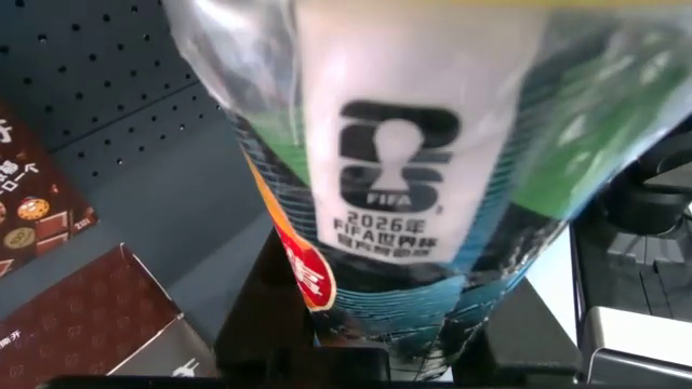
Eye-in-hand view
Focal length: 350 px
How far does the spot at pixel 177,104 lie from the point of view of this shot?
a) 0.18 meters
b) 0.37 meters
b)
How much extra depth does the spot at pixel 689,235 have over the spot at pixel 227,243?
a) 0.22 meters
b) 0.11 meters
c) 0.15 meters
c)
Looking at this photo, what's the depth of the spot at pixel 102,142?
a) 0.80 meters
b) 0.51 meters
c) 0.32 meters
c)
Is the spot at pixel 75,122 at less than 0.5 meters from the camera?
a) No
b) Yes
b)
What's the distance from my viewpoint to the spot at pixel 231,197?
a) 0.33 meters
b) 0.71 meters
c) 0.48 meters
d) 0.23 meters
a)
